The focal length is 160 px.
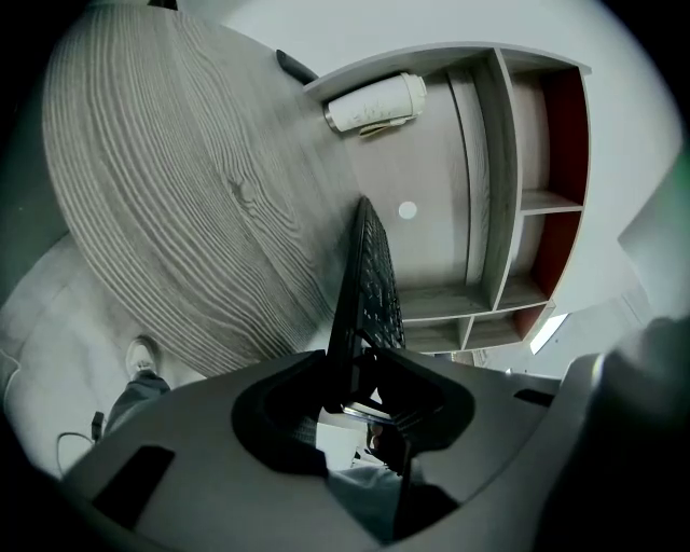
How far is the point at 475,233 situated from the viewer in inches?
15.03

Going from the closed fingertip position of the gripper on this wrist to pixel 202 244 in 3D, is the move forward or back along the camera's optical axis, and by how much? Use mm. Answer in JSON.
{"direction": "back", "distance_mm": 36}

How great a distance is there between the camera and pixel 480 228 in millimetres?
368

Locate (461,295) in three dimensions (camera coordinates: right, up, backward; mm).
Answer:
(387, -77, -481)

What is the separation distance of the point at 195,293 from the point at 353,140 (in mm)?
430

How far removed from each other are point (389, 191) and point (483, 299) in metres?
0.447

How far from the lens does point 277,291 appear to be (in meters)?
0.126

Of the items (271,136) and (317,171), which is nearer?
(271,136)

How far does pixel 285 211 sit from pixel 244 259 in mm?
66

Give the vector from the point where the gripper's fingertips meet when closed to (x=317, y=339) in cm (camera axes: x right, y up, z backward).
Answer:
(-3.9, -1.7, -5.6)

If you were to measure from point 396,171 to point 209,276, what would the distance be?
1.393 ft

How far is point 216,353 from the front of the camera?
7.3cm

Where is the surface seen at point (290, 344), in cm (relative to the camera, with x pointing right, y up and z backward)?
(-4.9, -6.2, -13.0)

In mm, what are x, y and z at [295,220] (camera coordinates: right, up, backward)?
(-52, 54, -157)

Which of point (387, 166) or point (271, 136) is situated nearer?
point (271, 136)

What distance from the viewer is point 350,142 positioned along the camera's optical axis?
333mm

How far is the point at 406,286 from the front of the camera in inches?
22.61

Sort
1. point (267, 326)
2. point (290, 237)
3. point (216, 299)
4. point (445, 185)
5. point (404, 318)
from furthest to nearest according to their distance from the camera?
point (404, 318) → point (445, 185) → point (290, 237) → point (267, 326) → point (216, 299)

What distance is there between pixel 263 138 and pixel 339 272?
0.604 ft

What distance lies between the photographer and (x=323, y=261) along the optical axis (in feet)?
0.655

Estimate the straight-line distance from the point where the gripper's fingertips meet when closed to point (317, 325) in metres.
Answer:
0.072

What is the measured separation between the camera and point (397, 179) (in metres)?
0.367

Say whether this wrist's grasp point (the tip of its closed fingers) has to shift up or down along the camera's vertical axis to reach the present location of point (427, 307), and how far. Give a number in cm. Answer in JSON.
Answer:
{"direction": "down", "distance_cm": 6.2}

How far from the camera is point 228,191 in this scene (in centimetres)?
9.0

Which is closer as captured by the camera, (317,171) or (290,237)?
(290,237)

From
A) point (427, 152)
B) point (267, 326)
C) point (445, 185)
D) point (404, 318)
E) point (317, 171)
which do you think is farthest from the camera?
point (404, 318)
